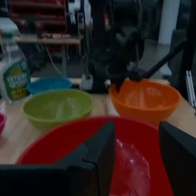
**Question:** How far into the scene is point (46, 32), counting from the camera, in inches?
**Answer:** around 121 inches

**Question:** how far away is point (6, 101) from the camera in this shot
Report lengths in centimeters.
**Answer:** around 65 centimeters

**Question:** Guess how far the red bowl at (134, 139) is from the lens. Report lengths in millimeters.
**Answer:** around 345 millimeters

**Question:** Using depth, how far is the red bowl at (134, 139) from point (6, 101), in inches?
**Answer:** around 19 inches

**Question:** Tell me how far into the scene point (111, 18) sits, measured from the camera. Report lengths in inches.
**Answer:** around 17 inches

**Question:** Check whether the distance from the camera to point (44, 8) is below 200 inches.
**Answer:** yes

